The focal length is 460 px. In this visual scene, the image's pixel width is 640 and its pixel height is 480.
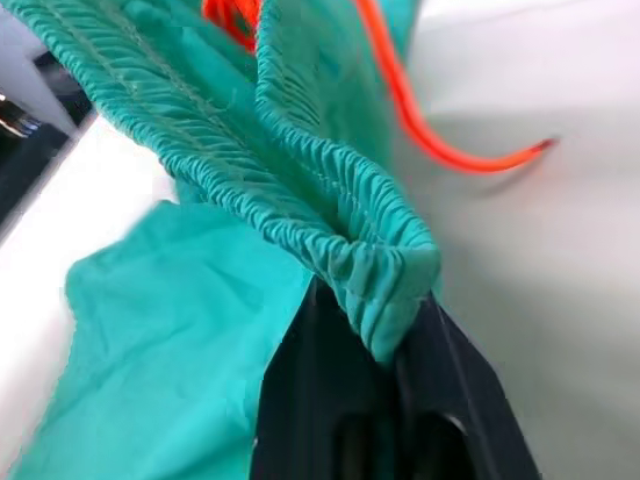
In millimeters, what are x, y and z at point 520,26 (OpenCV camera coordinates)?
(93, -99, 212)

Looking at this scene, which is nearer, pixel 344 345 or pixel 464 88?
pixel 344 345

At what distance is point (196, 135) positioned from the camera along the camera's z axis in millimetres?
80

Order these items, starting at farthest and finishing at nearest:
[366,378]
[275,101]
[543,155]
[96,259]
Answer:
[96,259] > [543,155] > [275,101] > [366,378]

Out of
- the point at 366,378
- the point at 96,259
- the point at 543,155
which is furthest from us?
the point at 96,259

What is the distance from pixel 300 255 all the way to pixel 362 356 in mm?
16

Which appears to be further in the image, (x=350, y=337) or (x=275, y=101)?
(x=275, y=101)

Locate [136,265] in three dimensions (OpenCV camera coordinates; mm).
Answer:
(-106, 15, 265)

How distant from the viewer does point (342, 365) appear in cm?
6.0

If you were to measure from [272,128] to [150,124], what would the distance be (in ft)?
0.07

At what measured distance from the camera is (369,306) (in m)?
0.06

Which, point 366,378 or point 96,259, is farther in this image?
point 96,259

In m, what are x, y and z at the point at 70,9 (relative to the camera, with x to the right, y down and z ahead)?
(-0.051, -0.047, 0.093)

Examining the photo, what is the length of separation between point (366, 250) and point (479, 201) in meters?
0.12

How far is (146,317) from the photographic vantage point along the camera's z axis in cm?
23.4

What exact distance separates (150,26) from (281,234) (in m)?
0.08

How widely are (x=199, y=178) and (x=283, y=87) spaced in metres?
0.03

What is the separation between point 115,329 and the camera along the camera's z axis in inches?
9.48

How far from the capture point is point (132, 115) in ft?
0.26

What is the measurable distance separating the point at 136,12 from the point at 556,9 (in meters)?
0.18

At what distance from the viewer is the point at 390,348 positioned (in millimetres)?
63

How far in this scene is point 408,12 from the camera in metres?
0.26

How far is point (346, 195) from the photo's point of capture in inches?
2.98
